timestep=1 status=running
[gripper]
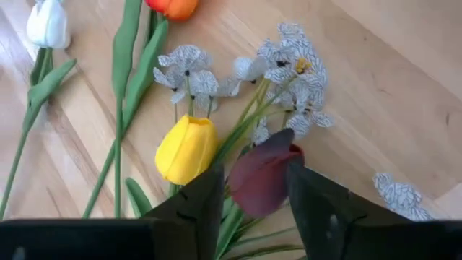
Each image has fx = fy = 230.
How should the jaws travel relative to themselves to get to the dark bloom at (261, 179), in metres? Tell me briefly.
Travel 0.004 metres right, 0.008 metres down and 0.006 metres forward.
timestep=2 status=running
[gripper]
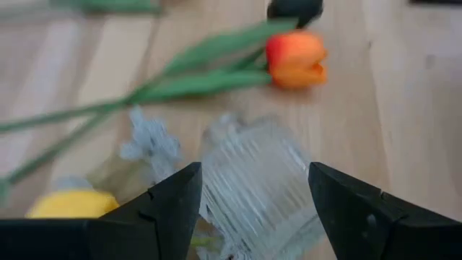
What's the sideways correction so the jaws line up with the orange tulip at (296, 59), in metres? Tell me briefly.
Just about 0.035 metres right.
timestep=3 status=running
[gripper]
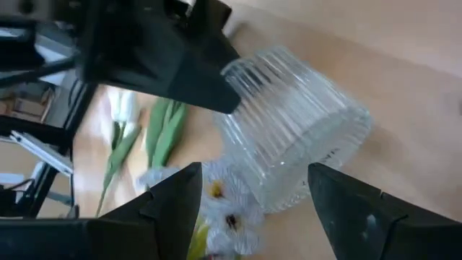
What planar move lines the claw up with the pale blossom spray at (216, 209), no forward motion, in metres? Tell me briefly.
Move 0.019 metres left and 0.030 metres down to align with the pale blossom spray at (216, 209).
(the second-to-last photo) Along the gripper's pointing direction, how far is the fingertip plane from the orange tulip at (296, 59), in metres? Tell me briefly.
Around 0.076 metres forward.
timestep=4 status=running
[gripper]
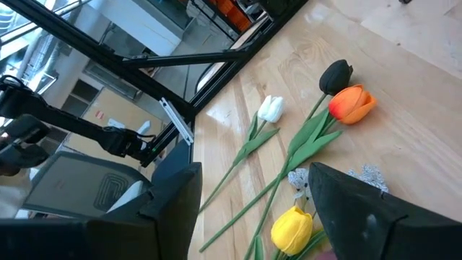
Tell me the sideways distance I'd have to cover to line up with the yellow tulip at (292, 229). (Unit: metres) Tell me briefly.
Roughly 0.046 metres right.
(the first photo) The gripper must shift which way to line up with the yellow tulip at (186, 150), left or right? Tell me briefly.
left
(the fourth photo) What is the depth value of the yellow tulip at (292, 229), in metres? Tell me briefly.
Around 0.216 metres.
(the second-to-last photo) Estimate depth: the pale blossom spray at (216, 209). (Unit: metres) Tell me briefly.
Approximately 0.129 metres.
